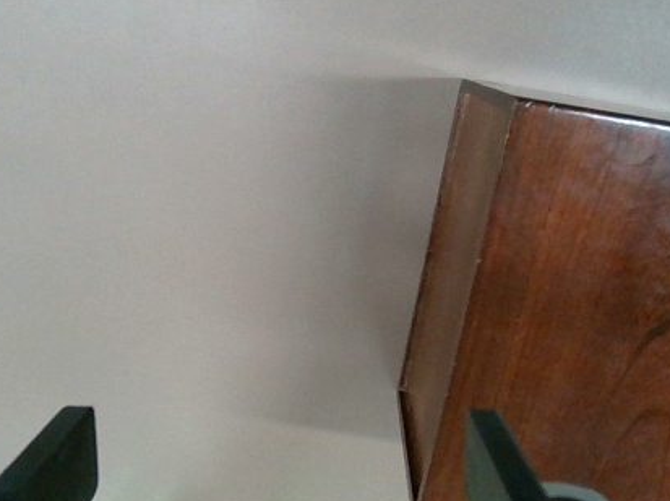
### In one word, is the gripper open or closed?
Open

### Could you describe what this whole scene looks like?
A glossy reddish-brown wooden object with a visible grain fills the right side, set against a plain, pale off-white surface. It casts a soft shadow to its left. Two dark gripper fingertips poke in at the bottom, and a bit of something pale and rounded shows at the bottom edge near the right one.

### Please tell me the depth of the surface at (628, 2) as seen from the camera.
576 mm from the camera.

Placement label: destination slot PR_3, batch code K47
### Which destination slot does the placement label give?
PR_3

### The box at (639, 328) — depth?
449 mm, roughly.

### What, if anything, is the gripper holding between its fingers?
Nothing visible

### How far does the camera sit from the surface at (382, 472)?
Looks like 745 mm.

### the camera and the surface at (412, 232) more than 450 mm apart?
yep

